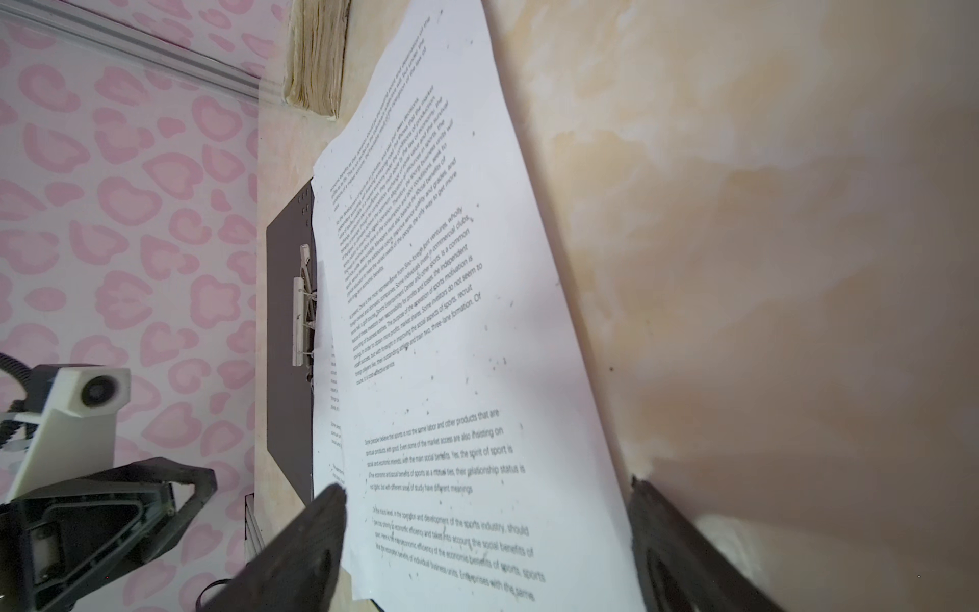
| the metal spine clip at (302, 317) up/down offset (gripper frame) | 1.8in down. |
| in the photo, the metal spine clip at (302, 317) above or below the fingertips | Above. |
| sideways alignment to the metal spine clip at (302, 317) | 5.9in to the left. |
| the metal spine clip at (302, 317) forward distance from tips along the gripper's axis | 7.5in. |
